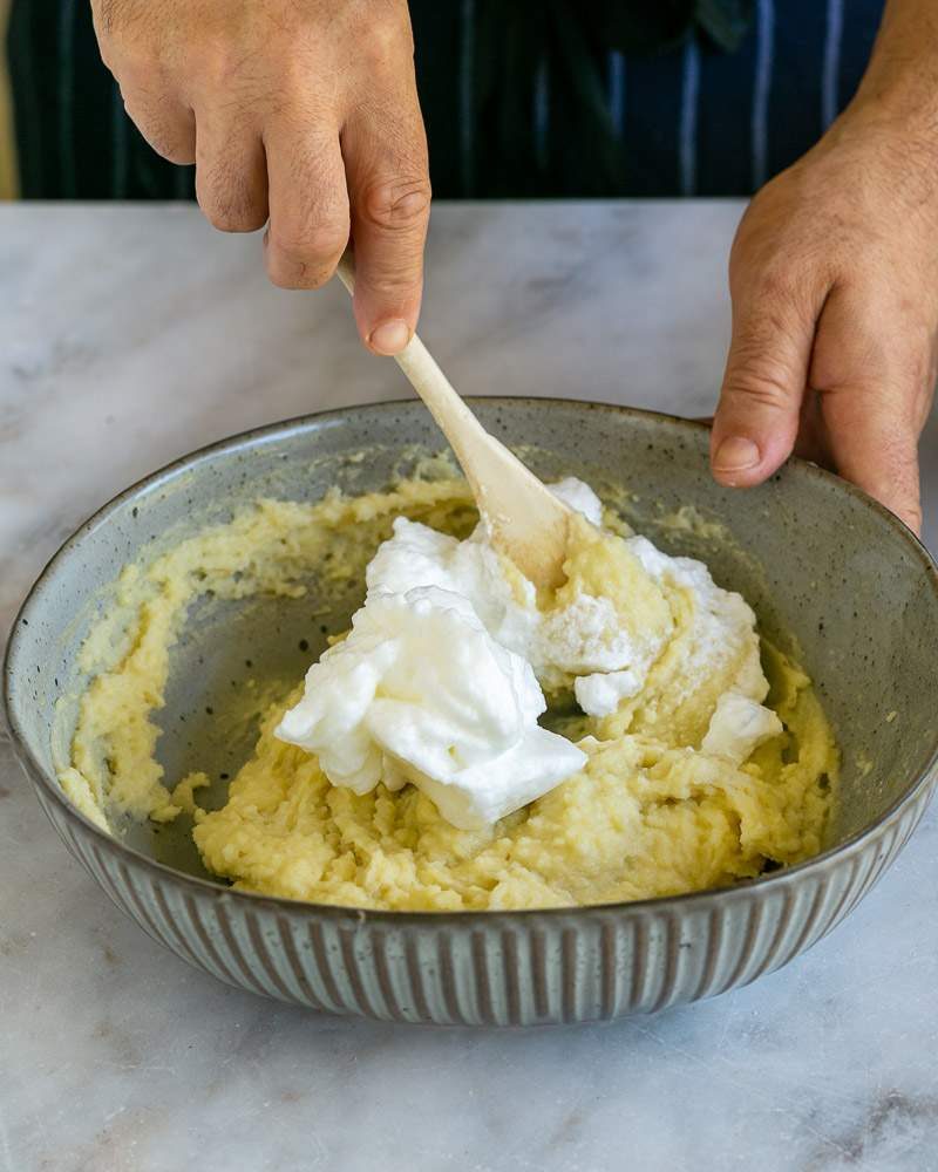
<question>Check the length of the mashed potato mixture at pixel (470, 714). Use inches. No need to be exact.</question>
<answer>9 in</answer>
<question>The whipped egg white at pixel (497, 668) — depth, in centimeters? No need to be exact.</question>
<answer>64 cm</answer>
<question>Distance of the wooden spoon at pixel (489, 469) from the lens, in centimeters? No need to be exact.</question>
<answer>71 cm</answer>
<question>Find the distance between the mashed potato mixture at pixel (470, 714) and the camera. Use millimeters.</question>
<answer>631 mm</answer>
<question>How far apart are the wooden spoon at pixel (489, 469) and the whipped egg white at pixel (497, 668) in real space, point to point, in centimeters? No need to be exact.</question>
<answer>9 cm</answer>
